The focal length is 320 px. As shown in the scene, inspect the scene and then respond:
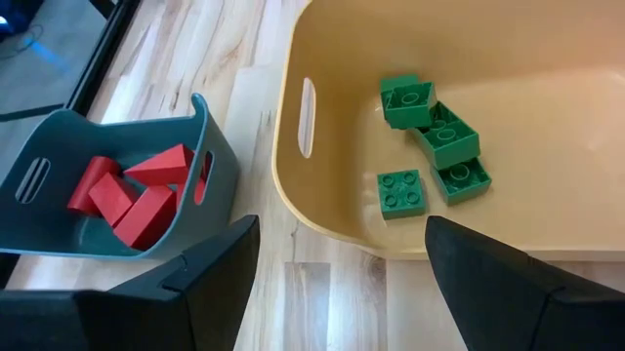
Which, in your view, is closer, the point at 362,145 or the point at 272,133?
the point at 362,145

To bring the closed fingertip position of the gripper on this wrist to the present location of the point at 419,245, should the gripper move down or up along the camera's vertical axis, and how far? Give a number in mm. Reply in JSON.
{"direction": "down", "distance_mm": 31}

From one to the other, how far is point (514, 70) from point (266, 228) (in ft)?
0.837

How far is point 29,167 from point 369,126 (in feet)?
1.083

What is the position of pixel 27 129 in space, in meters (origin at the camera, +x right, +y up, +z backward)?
(-1.800, 0.308, -1.957)

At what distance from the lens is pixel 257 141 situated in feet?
1.086

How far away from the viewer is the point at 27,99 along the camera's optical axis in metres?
2.116

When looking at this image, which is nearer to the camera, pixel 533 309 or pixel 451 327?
pixel 533 309

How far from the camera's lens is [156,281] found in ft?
0.209

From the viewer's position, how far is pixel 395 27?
245 mm

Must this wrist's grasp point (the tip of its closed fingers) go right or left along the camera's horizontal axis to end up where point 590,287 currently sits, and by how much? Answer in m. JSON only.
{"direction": "right", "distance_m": 0.043}

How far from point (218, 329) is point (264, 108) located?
29.9 centimetres

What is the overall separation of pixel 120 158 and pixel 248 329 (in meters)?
0.248

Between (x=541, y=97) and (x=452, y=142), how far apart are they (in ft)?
0.361

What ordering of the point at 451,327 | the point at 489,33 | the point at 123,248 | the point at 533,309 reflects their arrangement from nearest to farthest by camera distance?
the point at 533,309 < the point at 451,327 < the point at 489,33 < the point at 123,248

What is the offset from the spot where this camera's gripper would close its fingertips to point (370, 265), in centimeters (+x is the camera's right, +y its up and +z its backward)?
(3.3, -4.9, -13.6)

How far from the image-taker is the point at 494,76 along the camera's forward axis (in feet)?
0.898

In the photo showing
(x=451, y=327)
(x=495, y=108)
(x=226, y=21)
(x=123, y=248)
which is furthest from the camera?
(x=226, y=21)

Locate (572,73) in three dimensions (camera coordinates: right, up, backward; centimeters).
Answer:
(21.4, 8.7, -26.0)

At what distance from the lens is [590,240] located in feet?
0.685

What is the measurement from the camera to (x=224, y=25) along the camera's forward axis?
438 mm

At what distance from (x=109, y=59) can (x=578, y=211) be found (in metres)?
0.590

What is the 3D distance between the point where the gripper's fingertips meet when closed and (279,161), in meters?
0.070

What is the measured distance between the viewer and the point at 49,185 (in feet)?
1.032

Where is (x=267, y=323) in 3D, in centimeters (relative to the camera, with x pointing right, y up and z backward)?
(-3.8, -11.4, -24.8)

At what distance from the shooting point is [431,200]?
25.0 cm
